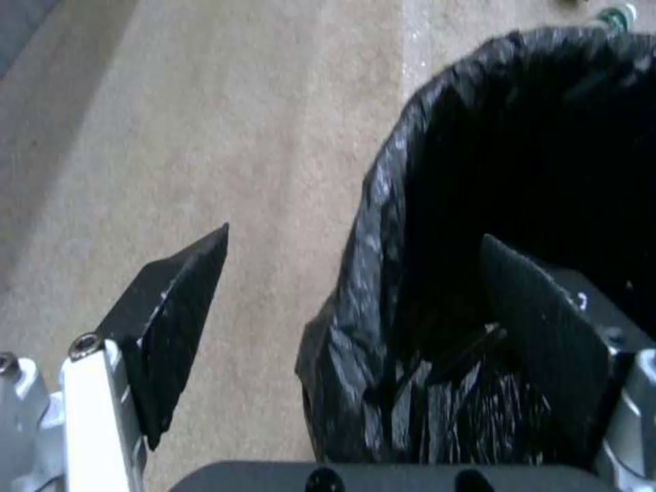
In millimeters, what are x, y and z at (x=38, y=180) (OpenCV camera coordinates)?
(-376, -63, 428)

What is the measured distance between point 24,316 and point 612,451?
1.643ft

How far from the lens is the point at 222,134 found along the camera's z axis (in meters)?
0.474

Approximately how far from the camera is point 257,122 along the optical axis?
48.5 cm

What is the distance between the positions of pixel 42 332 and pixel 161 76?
30.3 centimetres

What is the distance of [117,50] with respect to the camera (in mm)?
514

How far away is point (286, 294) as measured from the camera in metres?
0.405

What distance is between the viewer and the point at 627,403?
0.067 meters

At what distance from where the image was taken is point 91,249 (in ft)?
1.324

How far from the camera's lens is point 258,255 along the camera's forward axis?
0.419 m

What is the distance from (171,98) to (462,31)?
484 millimetres

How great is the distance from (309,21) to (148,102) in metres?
0.274

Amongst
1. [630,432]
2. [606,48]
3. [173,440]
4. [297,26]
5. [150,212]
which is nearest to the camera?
[630,432]

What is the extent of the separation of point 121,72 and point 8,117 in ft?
0.496

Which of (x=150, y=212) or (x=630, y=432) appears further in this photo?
(x=150, y=212)

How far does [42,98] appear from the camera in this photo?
0.473 meters

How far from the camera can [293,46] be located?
54.1 centimetres

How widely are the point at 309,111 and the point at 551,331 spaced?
453mm

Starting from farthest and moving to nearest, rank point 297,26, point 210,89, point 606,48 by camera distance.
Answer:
point 297,26, point 210,89, point 606,48

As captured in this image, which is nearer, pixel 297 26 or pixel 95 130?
pixel 95 130

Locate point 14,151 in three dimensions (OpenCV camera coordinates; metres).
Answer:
(-0.419, -0.094, 0.440)

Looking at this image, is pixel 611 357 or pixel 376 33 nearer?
pixel 611 357

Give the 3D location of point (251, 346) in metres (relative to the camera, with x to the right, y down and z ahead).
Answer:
(-0.089, 0.087, 0.383)
